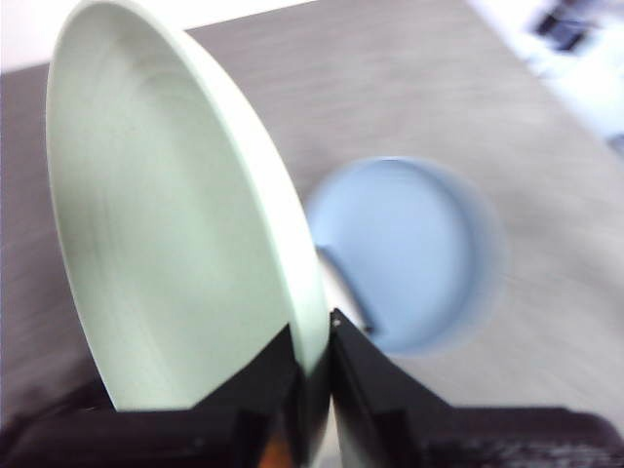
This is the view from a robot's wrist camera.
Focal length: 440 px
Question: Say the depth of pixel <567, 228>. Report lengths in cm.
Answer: It's about 65.5cm away.

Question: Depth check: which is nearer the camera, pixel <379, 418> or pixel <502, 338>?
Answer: Pixel <379, 418>, I think.

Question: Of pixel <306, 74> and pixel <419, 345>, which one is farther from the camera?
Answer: Pixel <306, 74> is further.

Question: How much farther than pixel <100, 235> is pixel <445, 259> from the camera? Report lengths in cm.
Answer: That's about 18.4cm.

